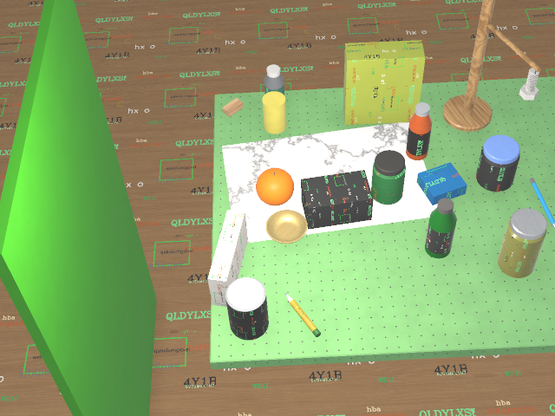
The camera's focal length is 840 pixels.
dist the cylinder seen at (x=274, y=112) to point (x=543, y=203) = 0.61 m
camera-to-box seen at (x=441, y=183) distance = 1.77 m
front-most of point (x=214, y=269), the cylinder seen at (x=274, y=112) = point (x=214, y=269)
the jar seen at (x=388, y=177) depth from viewpoint = 1.71 m
camera range to the bolt seen at (x=530, y=86) = 1.65 m
point (x=199, y=193)–the jar seen at (x=388, y=177) distance = 1.37 m
